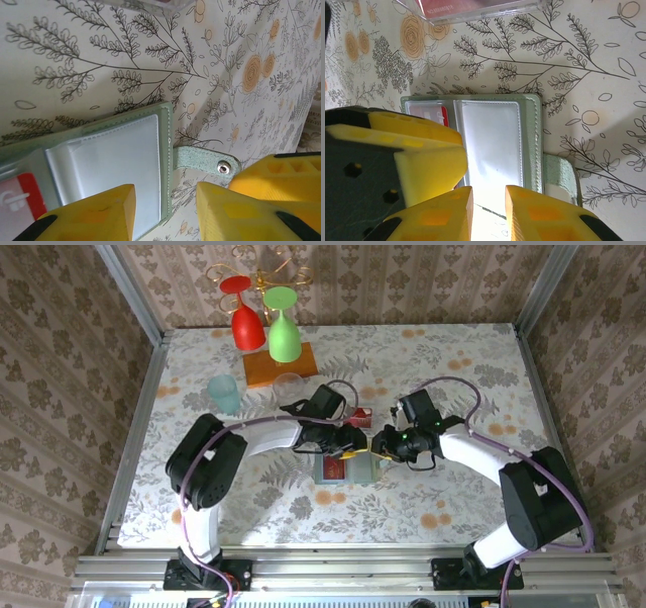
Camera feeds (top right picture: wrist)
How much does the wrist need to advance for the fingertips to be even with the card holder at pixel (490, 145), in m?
0.060 meters
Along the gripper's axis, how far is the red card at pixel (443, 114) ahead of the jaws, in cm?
8.7 centimeters
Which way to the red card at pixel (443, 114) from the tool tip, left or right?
left
